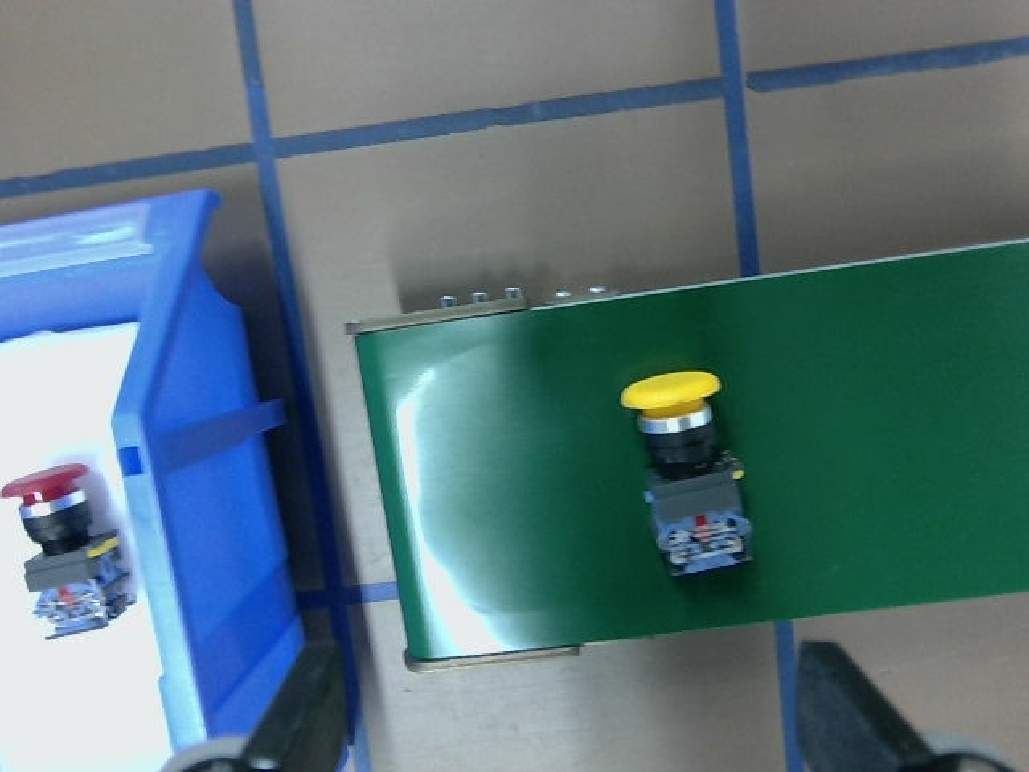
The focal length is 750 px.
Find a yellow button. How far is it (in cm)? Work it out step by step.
Position in the image: (669, 394)
Endpoints: (621, 403), (719, 386)
Apparent size = sqrt((719 - 621)**2 + (403 - 386)**2) = 99 px
Actual size ~ 4.1 cm
Depth = focal length * actual size / apparent size = 750 * 4.1 / 99 = 31.1 cm
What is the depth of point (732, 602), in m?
0.327
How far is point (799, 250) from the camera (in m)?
0.377
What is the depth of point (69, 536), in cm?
35.7
